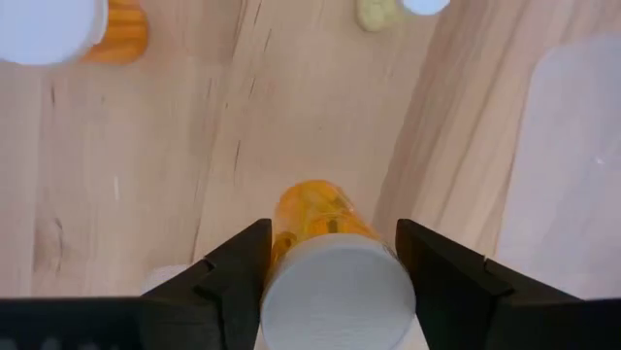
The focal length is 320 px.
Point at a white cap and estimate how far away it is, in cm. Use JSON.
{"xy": [340, 305], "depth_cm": 8.5}
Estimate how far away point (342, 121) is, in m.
0.195
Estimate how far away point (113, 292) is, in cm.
20.2
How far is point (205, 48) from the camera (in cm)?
17.1
